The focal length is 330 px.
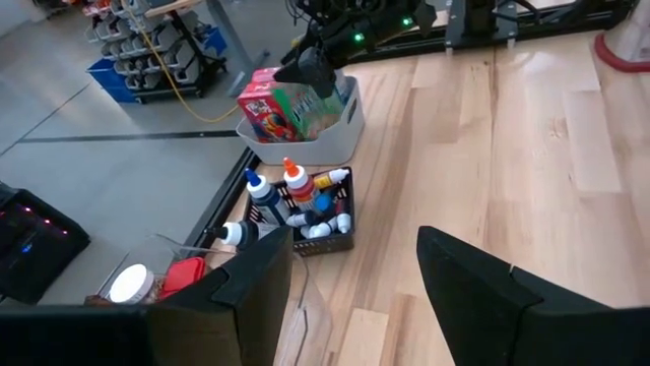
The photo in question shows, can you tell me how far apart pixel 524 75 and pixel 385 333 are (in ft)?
1.543

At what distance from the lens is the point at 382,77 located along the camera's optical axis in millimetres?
669

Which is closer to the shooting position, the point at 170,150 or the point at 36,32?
the point at 170,150

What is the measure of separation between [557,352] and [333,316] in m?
0.347

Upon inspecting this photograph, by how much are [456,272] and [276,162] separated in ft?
1.686

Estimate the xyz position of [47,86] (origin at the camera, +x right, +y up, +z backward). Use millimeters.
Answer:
(-3830, 1353, -4440)

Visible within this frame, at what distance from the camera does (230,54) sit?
10.980 ft

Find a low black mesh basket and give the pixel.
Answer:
(340, 231)

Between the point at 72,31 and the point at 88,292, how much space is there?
17.550 ft

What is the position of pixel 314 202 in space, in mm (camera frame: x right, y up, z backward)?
(-17, -22, -428)

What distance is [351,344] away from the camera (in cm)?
34.8

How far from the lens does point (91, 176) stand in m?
2.640

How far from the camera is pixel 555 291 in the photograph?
0.063m

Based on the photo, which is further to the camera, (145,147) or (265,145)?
(145,147)

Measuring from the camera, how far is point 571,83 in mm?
493

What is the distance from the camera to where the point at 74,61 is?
4781 mm

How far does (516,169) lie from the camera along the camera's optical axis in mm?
425

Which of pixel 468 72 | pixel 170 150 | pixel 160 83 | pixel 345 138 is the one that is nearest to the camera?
pixel 345 138
